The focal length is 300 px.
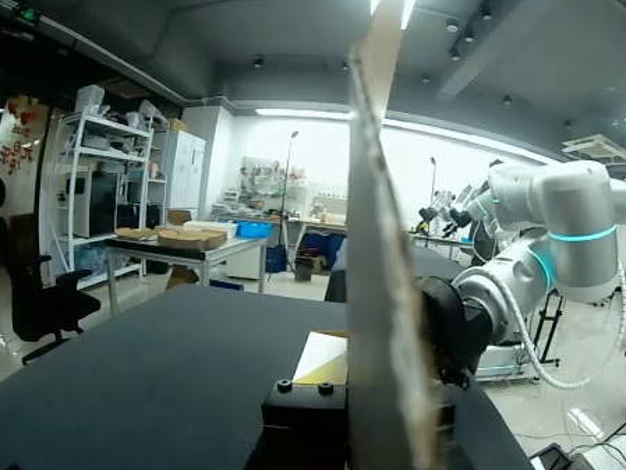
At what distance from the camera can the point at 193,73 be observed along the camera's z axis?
3.594m

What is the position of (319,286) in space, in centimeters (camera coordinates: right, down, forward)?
(8.2, 64.1, 361.6)

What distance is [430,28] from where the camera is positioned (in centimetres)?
263.3

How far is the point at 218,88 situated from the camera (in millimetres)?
4279

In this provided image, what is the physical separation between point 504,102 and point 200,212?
208.89 inches

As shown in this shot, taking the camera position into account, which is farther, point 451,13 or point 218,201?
point 218,201

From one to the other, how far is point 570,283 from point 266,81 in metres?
4.945

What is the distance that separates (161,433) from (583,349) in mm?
3191

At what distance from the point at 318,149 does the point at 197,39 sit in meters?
2.758

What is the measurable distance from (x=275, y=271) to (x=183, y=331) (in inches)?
144.56

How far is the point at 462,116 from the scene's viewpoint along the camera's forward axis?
402.8 cm

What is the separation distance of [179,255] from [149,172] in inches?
97.68

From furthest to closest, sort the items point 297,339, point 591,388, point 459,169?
point 459,169
point 591,388
point 297,339

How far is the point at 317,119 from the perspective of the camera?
4818 millimetres

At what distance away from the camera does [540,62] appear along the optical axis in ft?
7.951

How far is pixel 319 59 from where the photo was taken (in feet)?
12.873

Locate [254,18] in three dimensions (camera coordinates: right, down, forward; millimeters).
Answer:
(-849, -2707, 2907)

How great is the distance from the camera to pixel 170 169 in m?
3.524

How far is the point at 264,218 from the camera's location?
4.468 metres

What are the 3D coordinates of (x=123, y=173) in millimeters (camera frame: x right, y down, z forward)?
(-2387, -781, 3046)

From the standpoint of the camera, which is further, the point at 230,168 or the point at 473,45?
the point at 230,168

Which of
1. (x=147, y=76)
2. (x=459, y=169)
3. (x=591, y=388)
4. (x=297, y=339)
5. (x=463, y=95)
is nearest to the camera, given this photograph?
(x=297, y=339)

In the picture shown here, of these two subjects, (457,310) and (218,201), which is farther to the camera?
(218,201)
